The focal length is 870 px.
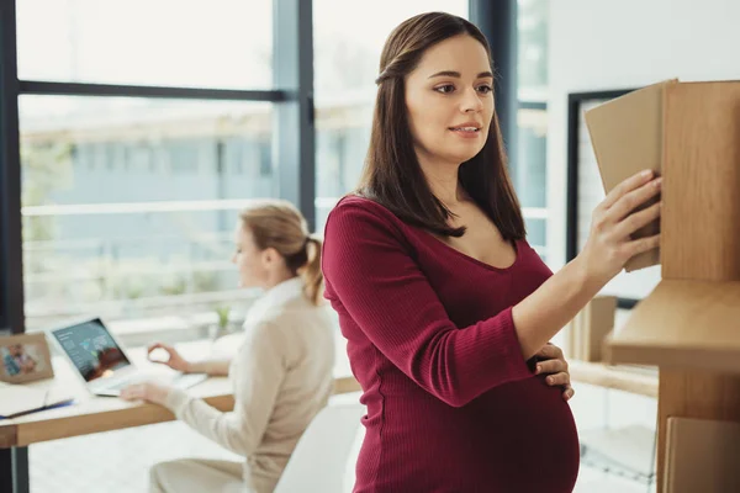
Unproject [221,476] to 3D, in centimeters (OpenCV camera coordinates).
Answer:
(-41, 64, 241)

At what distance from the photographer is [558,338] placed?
3.42 metres

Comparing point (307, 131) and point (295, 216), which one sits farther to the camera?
point (307, 131)

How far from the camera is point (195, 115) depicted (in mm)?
3412

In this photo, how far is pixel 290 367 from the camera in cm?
229

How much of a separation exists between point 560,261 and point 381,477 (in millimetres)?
2316

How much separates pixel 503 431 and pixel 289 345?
43.9 inches

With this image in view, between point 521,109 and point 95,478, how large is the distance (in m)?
2.42

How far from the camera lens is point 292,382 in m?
2.29

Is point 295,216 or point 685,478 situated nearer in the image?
point 685,478

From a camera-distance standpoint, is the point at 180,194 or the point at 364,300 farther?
the point at 180,194

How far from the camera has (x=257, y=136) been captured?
3.54 metres

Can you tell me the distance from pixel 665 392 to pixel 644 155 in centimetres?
30

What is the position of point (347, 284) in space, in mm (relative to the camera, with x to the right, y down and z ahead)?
(-31, 51, 1173)

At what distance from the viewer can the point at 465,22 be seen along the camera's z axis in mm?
1371

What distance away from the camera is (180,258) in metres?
3.65

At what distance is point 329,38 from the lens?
11.6ft

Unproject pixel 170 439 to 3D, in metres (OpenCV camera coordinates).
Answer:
(-0.84, 0.81, 3.64)

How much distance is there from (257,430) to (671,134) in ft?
5.19

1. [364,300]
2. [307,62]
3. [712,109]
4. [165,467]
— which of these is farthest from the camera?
[307,62]

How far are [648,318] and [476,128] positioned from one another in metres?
0.67

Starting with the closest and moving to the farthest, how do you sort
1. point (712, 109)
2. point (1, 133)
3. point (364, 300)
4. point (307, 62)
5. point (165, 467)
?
point (712, 109), point (364, 300), point (165, 467), point (1, 133), point (307, 62)

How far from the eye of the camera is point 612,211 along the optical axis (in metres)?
0.89
